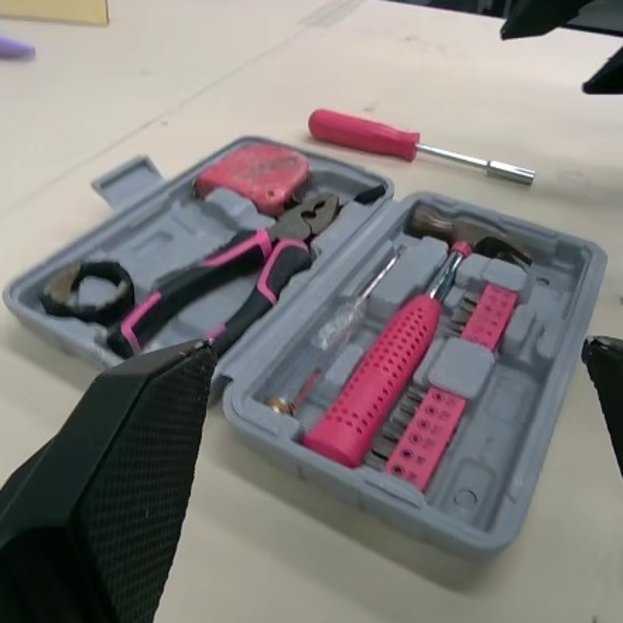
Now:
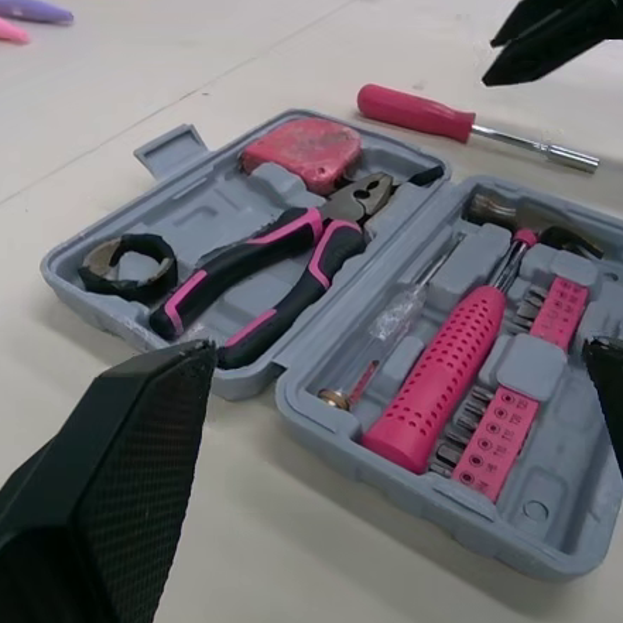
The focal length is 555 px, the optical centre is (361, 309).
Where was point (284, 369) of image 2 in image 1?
[231, 380]
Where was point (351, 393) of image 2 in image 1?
[293, 399]
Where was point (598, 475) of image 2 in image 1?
[517, 461]
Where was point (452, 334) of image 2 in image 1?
[389, 340]
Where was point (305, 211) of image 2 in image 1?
[255, 232]
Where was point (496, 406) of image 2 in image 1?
[427, 404]
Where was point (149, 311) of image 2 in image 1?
[106, 332]
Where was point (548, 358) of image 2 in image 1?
[477, 358]
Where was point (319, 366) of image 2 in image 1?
[265, 376]
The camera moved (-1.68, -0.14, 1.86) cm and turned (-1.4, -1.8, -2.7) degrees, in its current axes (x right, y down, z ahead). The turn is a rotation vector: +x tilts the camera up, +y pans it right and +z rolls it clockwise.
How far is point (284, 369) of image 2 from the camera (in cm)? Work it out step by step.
Same point in image 1: (231, 380)
Lens distortion: small
Corrected for the turn = (231, 380) rotated by (1.4, 1.8, 2.7) degrees = (247, 360)
Parallax in x = 247 - 284 = -37 px
Pixels from centre = 247 - 361 = -114 px
Depth = (focal length * move right - pixels from centre * move ahead) / parallax = (555 * (-1.68) - (-114) * 1.86) / (-37) = (-932.4 - (-212.04)) / (-37) = -720.36 / (-37) = 19.5 cm
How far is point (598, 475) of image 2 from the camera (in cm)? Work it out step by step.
Same point in image 1: (517, 461)
Lens distortion: small
Corrected for the turn = (517, 461) rotated by (1.4, 1.8, 2.7) degrees = (528, 455)
Parallax in x = 528 - 598 = -70 px
Pixels from centre = 528 - 361 = 167 px
Depth = (focal length * move right - pixels from centre * move ahead) / parallax = (555 * (-1.68) - 167 * 1.86) / (-70) = (-932.4 - 310.62) / (-70) = -1243.02 / (-70) = 17.8 cm
